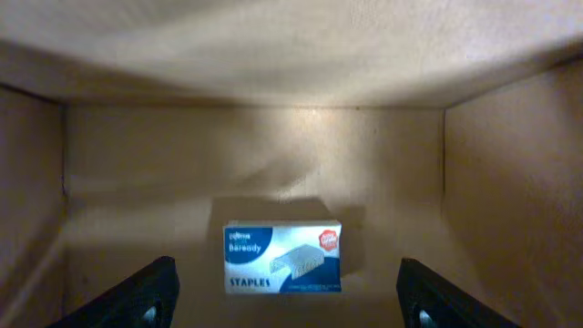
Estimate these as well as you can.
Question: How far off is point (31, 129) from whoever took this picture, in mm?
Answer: About 121 millimetres.

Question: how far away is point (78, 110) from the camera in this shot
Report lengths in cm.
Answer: The camera is 14.1 centimetres from point (78, 110).

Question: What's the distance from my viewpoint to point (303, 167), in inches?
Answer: Approximately 5.8 inches.

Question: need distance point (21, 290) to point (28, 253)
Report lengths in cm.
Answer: About 1.4 centimetres apart.

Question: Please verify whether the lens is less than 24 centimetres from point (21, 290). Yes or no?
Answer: yes

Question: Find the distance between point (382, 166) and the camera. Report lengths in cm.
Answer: Approximately 14.9 centimetres.

